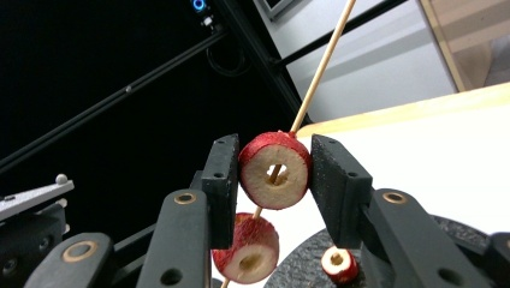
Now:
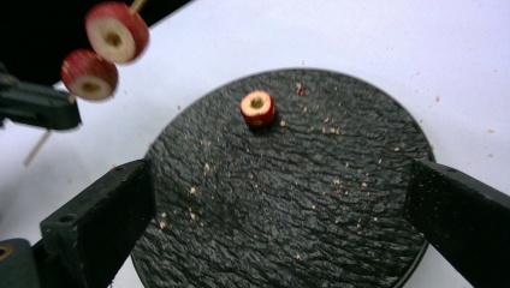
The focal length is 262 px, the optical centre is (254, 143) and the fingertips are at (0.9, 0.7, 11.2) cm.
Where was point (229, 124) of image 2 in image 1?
[314, 285]
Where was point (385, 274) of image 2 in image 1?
out of view
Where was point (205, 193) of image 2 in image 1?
out of view
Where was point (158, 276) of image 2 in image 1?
out of view
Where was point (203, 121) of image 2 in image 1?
[289, 286]
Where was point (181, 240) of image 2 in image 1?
out of view
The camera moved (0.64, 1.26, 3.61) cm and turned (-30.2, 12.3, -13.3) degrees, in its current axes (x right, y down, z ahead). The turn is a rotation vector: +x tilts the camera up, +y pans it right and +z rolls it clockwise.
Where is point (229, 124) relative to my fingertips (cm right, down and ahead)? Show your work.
Match in image 1: (314, 285)
Lens distortion: small, but the shift is too small to rely on once the turn is undone
Estimated depth ~ 23.5 cm
Right of the camera = (x - centre x) * depth / focal length = (229 - 254) * 23.5 / 262 = -2.2 cm
Down from the camera = (y - centre y) * depth / focal length = (124 - 143) * 23.5 / 262 = -1.7 cm
From the fingertips = (right, down, depth) - fingertips = (-2.2, -1.7, 23.5) - (0.9, 0.7, 11.2) = (-3.1, -2.4, 12.3) cm
If I closed now, would that point be between the fingertips? no
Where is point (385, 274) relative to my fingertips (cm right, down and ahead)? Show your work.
Match in image 1: out of view, so can't triangulate
Estimated depth ~ 12.3 cm
Right of the camera = (x - centre x) * depth / focal length = (385 - 254) * 12.3 / 262 = 6.2 cm
Down from the camera = (y - centre y) * depth / focal length = (274 - 143) * 12.3 / 262 = 6.2 cm
From the fingertips = (right, down, depth) - fingertips = (6.2, 6.2, 12.3) - (0.9, 0.7, 11.2) = (5.3, 5.5, 1.1) cm
If I closed now, would that point be between the fingertips? no
